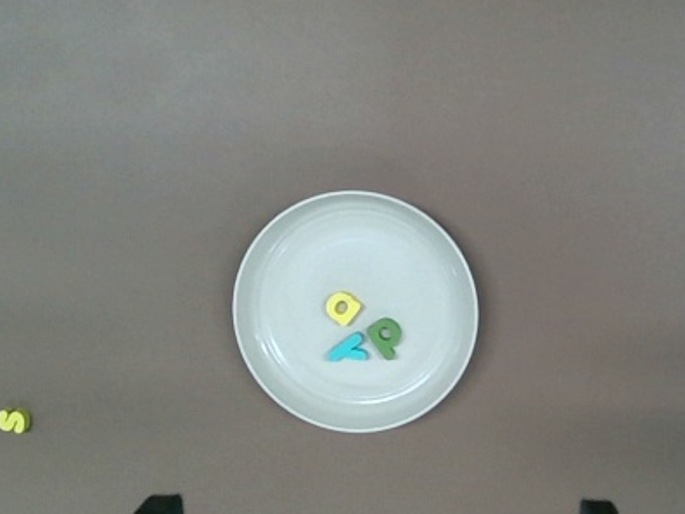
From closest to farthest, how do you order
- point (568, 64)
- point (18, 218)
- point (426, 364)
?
1. point (568, 64)
2. point (426, 364)
3. point (18, 218)

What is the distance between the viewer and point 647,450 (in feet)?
1.75

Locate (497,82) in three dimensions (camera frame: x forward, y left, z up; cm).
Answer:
(52.0, -12.2, 13.8)

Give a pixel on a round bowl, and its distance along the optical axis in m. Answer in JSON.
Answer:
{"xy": [343, 308], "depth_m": 0.559}

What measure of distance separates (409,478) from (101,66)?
0.43 meters

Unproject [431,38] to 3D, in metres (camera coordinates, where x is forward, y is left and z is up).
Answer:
(0.525, -0.071, 0.171)

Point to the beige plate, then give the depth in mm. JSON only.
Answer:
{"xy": [289, 353], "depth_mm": 570}

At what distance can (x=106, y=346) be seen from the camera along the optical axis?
608mm

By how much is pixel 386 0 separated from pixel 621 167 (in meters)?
0.23

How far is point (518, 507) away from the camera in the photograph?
559mm

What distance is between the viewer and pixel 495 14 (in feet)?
1.69

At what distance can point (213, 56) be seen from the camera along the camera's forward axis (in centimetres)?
55.7

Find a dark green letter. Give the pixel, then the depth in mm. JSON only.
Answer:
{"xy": [384, 336], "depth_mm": 555}

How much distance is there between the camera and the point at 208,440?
603 millimetres

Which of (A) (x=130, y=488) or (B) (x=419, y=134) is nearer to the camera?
(B) (x=419, y=134)

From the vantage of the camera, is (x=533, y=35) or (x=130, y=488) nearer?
(x=533, y=35)

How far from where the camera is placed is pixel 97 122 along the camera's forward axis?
58.2 centimetres

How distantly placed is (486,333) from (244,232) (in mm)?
218

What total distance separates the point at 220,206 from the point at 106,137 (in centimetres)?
11.0

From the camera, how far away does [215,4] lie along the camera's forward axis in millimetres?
552
